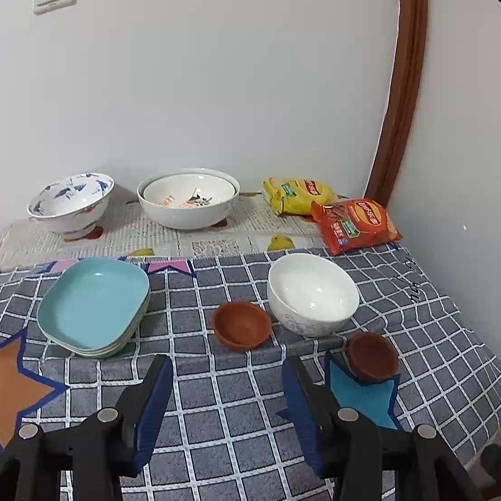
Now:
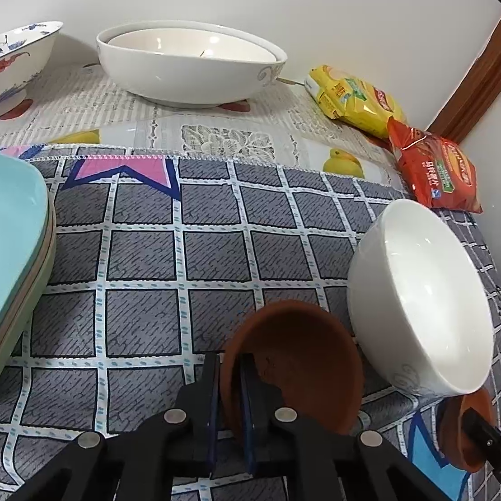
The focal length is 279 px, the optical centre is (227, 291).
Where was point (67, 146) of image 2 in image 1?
[139, 257]
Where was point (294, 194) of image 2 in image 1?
[248, 267]
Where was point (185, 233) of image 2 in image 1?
[200, 290]
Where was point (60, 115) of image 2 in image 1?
[126, 239]
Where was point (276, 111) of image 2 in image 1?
[242, 221]
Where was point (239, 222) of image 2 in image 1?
[222, 283]
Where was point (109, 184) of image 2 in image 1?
[163, 273]
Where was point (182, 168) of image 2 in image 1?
[195, 263]
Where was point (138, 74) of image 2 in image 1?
[166, 217]
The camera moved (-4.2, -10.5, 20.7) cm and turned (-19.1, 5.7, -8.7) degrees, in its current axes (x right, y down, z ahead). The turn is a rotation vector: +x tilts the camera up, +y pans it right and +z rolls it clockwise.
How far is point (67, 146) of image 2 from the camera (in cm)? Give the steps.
Same point in image 1: (139, 257)
Lens distortion: too large to triangulate
Depth by eye ≈ 16.0 cm
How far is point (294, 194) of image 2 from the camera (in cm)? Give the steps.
Same point in image 1: (248, 267)
Lens distortion: too large to triangulate
Depth by eye ≈ 19.8 cm
